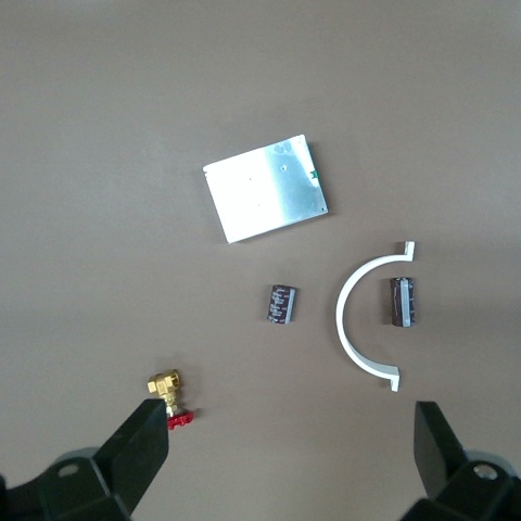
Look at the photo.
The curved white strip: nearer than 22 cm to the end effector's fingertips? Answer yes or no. No.
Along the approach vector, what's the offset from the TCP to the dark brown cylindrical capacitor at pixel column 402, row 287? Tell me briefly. Something like 37.2 cm.
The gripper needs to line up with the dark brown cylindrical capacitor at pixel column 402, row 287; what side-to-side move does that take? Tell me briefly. I'd say 11.7 cm to the right.
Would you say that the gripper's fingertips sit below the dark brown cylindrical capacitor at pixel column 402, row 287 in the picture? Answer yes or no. Yes.
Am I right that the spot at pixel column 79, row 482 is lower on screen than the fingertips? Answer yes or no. Yes.
